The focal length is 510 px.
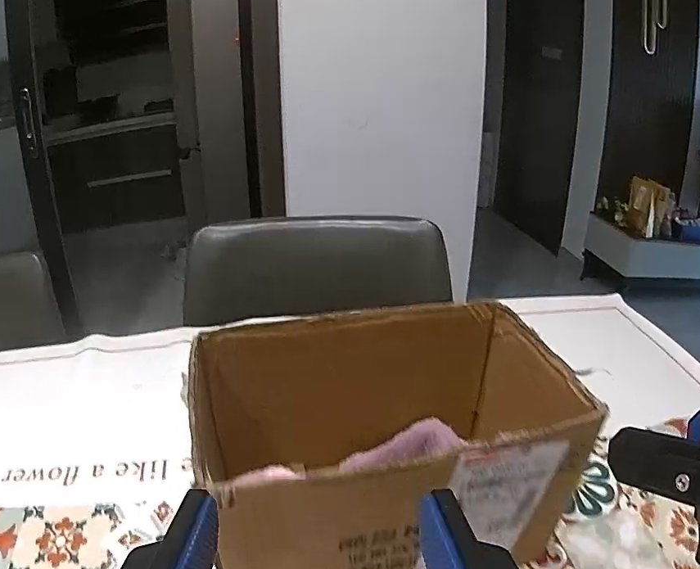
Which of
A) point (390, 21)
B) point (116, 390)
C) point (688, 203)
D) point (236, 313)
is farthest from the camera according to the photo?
point (688, 203)

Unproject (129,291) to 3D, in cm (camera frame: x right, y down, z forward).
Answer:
(-105.5, 0.5, 227.0)

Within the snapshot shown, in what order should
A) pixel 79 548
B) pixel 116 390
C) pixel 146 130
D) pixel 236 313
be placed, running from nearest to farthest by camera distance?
pixel 79 548, pixel 116 390, pixel 236 313, pixel 146 130

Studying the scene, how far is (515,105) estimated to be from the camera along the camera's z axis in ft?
10.728

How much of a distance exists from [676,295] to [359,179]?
2078 mm

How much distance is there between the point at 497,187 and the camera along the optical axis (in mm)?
3664

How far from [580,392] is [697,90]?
2.984 metres

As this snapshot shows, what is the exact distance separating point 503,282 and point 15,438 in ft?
7.894

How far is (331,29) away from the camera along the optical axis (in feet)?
4.072

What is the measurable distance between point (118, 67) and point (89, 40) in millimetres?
299

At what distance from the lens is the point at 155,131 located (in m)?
2.992

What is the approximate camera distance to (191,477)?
401mm

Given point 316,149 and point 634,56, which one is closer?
point 316,149

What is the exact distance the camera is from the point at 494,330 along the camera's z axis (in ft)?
1.266

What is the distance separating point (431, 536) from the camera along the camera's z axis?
10.4 centimetres

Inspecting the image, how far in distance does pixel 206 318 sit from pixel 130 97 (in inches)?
122.07

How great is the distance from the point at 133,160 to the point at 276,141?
2.110 m

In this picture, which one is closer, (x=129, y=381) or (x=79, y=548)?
(x=79, y=548)

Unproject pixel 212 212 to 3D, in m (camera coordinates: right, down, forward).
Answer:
(-0.442, -0.244, 1.596)

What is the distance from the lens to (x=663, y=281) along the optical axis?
90.75 inches

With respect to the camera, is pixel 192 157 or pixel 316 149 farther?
pixel 192 157

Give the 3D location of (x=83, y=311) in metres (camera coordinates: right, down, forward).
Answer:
(-1.215, 0.087, 2.085)

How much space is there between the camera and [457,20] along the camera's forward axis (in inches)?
50.40
